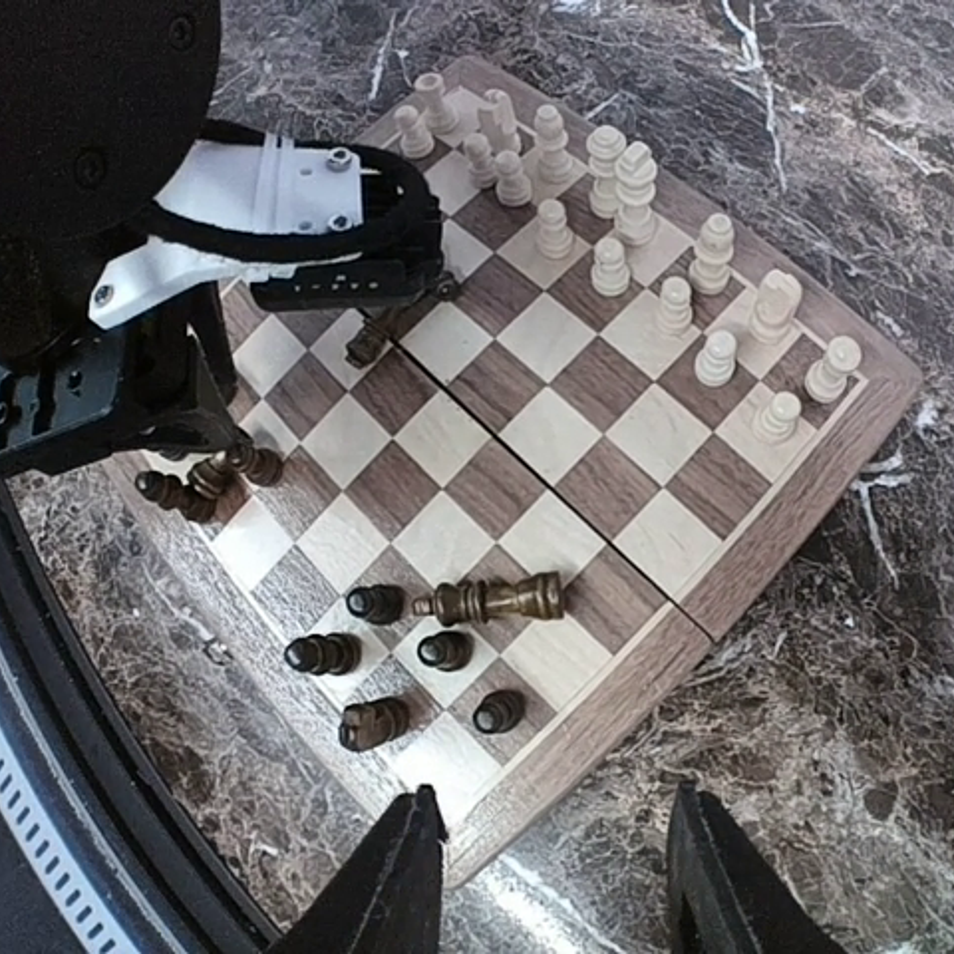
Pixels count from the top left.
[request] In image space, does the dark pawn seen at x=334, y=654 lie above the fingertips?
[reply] Yes.
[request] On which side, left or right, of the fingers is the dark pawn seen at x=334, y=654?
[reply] Left.
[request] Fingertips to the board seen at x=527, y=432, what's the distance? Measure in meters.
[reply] Approximately 0.186 m.
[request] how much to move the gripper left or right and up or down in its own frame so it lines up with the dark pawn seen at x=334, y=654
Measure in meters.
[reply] 0.079 m to the left, 0.069 m down.
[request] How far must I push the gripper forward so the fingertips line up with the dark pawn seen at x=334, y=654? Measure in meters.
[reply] Approximately 0.119 m.
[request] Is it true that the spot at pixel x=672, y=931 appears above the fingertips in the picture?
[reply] No.
